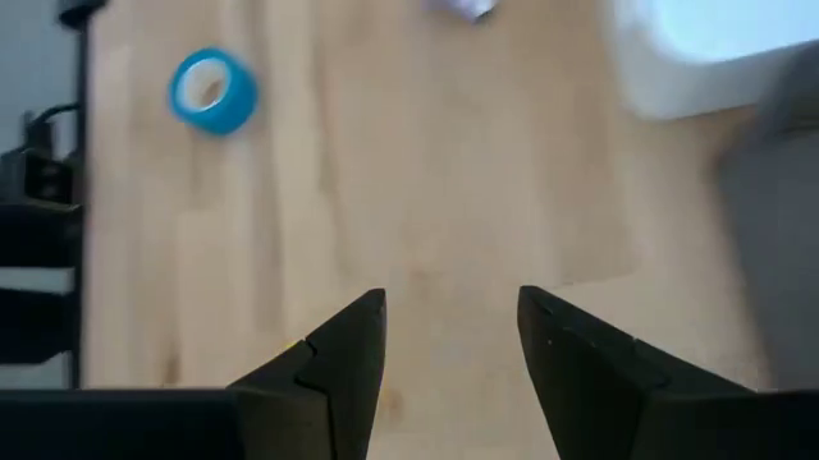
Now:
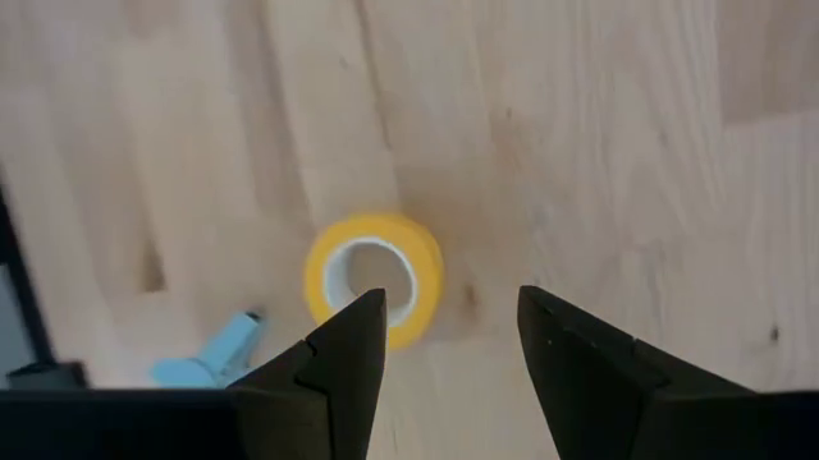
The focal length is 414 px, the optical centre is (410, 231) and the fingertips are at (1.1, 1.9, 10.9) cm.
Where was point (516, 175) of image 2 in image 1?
[429, 310]
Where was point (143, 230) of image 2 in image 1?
[170, 337]
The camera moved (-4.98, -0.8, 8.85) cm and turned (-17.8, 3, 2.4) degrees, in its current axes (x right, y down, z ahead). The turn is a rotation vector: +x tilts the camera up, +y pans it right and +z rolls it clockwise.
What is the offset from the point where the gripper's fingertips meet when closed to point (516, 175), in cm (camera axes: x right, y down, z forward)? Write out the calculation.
Same point in image 1: (429, 310)
Lens distortion: small
Corrected for the turn = (429, 310) rotated by (17.8, -3, -2.4) degrees = (408, 180)
Disparity in x = 408 - 516 = -108 px
Pixels from centre = 408 - 410 = -2 px
Depth = (focal length * move right - pixels from centre * move ahead) / disparity = (414 * (-4.98) - (-2) * 8.85) / (-108) = (-2061.72 - (-17.7)) / (-108) = -2044.02 / (-108) = 18.9 cm
Right of the camera = (x - centre x) * depth / focal length = (516 - 410) * 18.9 / 414 = 4.8 cm
Down from the camera = (y - centre y) * depth / focal length = (175 - 231) * 18.9 / 414 = -2.6 cm
Offset = (right, down, depth) - fingertips = (4.8, -2.6, 18.9) - (1.1, 1.9, 10.9) = (3.7, -4.5, 8.0) cm
If I closed now, would that point be between the fingertips? no
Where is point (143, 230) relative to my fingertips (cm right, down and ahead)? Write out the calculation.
Same point in image 1: (170, 337)
Lens distortion: small, but there's too little parallax to triangulate reliably
Depth by eye ~ 22.9 cm
Right of the camera = (x - centre x) * depth / focal length = (143 - 410) * 22.9 / 414 = -14.8 cm
Down from the camera = (y - centre y) * depth / focal length = (230 - 231) * 22.9 / 414 = -0.1 cm
Offset = (right, down, depth) - fingertips = (-14.8, -0.1, 22.9) - (1.1, 1.9, 10.9) = (-15.9, -2.0, 12.0) cm
If I closed now, would that point be between the fingertips? no
